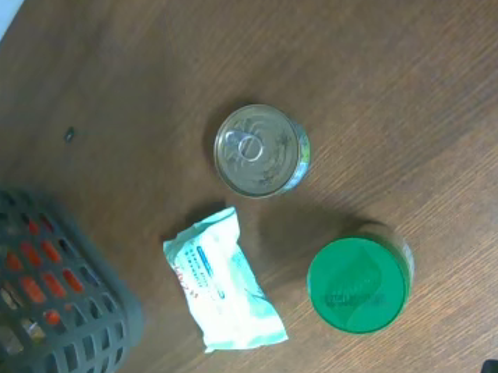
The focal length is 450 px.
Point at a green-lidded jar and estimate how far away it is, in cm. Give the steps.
Position in the image: (361, 266)
Endpoints: (342, 238), (384, 326)
Apparent size = √((384 − 342)² + (326 − 238)²) = 98 px
Physical size ≈ 6.3 cm
Distance = focal length × physical size / apparent size = 450 × 6.3 / 98 = 28.9 cm
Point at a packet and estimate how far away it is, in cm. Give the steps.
Position in the image: (232, 309)
Endpoints: (196, 224), (249, 349)
Apparent size = √((249 − 196)² + (349 − 224)²) = 136 px
Physical size ≈ 11.7 cm
Distance = focal length × physical size / apparent size = 450 × 11.7 / 136 = 38.7 cm
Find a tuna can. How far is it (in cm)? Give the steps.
Position in the image: (262, 149)
Endpoints: (215, 151), (308, 151)
Apparent size = 308 − 215 = 93 px
Physical size ≈ 7.8 cm
Distance = focal length × physical size / apparent size = 450 × 7.8 / 93 = 37.7 cm
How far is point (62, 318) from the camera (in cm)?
37.4
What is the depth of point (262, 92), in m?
0.395
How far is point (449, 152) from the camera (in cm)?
34.2
